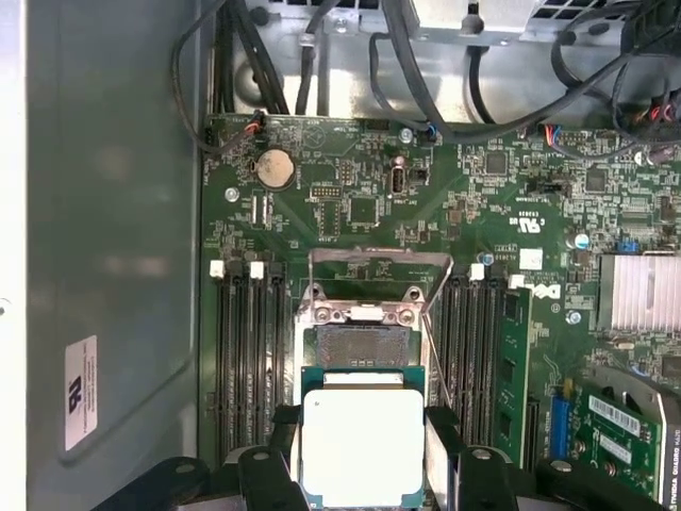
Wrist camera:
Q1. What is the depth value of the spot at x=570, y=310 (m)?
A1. 0.242

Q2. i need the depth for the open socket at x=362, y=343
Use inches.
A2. 9.3

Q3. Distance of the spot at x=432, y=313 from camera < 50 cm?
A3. Yes.

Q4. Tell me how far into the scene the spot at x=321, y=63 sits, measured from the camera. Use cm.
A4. 24.7

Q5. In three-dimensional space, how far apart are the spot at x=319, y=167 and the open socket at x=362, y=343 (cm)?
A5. 10.1

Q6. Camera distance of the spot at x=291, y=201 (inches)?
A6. 9.2

